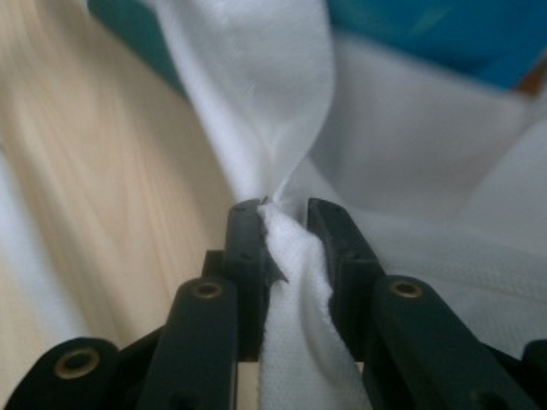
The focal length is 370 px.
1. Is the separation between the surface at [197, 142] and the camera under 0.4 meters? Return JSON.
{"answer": true}
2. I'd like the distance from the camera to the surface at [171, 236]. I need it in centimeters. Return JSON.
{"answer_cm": 15.3}
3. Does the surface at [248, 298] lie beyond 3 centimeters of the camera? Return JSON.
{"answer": true}
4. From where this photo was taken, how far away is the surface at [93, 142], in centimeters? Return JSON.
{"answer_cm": 16.5}
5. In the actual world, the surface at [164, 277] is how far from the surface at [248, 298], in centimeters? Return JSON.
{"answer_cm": 8.3}
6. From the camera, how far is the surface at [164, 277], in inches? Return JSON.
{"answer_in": 5.8}
